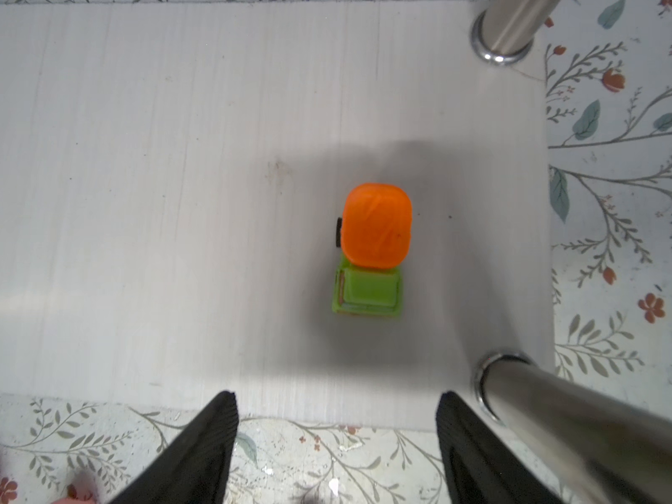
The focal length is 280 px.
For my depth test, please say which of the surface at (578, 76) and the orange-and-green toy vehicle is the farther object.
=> the surface at (578, 76)
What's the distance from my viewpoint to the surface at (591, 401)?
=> about 7.5cm
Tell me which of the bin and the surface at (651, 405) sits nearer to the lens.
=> I can't see the bin here.
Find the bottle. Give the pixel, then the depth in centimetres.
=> I can't see the bottle here.
